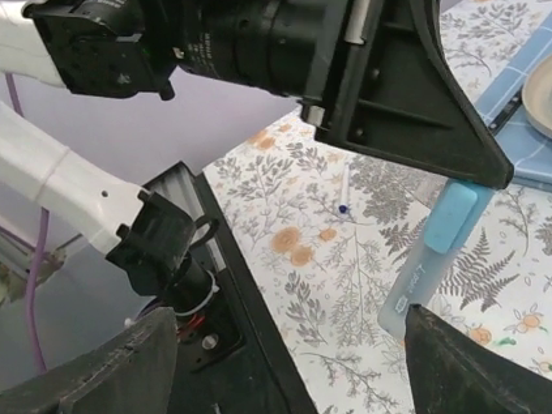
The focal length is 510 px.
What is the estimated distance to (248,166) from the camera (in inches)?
30.42

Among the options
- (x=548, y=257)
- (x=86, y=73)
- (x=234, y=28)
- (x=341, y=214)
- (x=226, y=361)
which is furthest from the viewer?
(x=341, y=214)

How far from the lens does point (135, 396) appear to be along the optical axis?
0.352ft

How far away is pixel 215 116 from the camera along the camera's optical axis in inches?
33.02

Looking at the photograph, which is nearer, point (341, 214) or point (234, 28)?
point (234, 28)

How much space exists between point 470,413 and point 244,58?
24.2cm

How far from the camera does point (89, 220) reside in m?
0.494

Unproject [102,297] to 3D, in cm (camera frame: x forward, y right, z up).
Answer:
(72.0, -24.3, -12.7)

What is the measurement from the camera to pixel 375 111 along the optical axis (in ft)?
0.856

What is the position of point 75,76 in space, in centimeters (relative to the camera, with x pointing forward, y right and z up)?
(34.3, -12.9, 8.4)

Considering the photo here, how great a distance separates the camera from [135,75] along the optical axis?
0.320 metres

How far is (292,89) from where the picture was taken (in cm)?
29.1

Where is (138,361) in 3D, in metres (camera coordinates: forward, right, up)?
(0.111, -0.030, -0.034)

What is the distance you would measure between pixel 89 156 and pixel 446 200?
2.185ft

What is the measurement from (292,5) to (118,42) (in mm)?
104

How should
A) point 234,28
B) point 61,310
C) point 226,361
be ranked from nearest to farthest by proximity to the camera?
1. point 234,28
2. point 226,361
3. point 61,310

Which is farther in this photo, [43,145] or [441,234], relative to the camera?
[43,145]

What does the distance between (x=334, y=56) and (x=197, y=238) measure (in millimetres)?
483

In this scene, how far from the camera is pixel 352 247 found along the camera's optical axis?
56.3 centimetres

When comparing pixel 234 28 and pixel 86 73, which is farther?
pixel 86 73

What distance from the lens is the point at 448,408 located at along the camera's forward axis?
10.2cm

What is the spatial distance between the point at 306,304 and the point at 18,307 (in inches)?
20.22

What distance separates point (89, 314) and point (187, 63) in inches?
19.50
